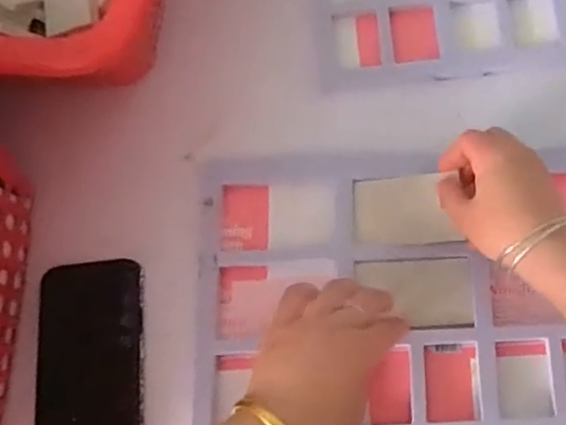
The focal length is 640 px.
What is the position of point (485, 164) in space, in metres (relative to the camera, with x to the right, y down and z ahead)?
(0.138, -0.033, 0.416)

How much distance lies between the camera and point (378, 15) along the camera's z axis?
0.542 m

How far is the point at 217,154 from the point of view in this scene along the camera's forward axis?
1.764ft

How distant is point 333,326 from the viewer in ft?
1.377

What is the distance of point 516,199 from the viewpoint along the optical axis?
0.403 metres

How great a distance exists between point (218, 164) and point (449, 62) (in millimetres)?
210

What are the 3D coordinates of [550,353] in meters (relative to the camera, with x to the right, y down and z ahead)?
(0.199, 0.105, 0.452)

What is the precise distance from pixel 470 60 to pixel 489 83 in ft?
0.087

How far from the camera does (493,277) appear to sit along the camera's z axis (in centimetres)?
47.4

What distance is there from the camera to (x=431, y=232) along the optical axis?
48.6 cm

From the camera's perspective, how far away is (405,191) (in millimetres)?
494

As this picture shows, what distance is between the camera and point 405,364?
0.470m

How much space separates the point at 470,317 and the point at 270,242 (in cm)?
16.7

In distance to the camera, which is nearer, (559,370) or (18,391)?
(559,370)

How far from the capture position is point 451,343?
0.469 metres

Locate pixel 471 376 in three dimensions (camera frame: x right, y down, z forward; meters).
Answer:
(0.143, 0.123, 0.470)

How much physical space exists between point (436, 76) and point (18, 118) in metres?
0.332

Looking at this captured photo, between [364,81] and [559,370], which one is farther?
[364,81]

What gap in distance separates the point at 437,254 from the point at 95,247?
12.01 inches
